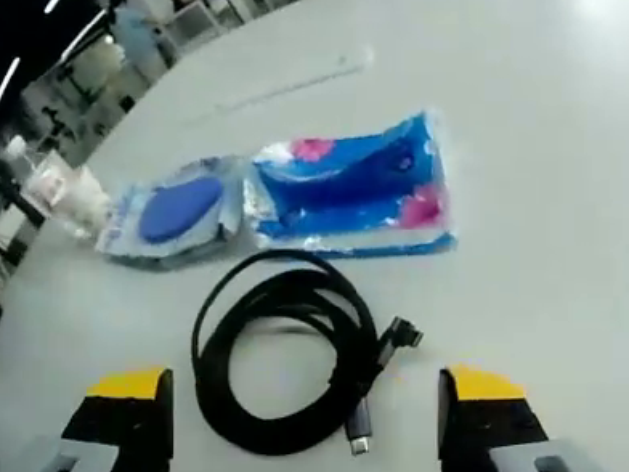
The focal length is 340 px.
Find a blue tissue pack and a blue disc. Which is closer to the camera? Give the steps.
Blue tissue pack: pixel (363, 196), depth ≈ 21.4 cm
Blue disc: pixel (177, 206), depth ≈ 31.6 cm
Depths: 21.4 < 31.6
Closer to the camera: blue tissue pack
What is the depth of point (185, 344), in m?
0.213
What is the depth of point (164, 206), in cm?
32.9
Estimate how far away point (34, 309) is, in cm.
38.1
